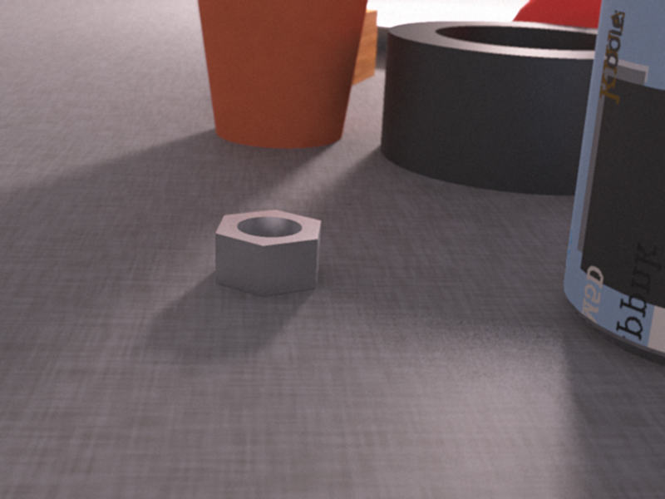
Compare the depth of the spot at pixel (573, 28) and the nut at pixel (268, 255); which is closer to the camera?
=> the nut at pixel (268, 255)
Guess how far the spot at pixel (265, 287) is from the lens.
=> approximately 9.2 inches
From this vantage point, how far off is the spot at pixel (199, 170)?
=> approximately 13.5 inches
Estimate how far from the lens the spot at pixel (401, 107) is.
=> approximately 14.0 inches
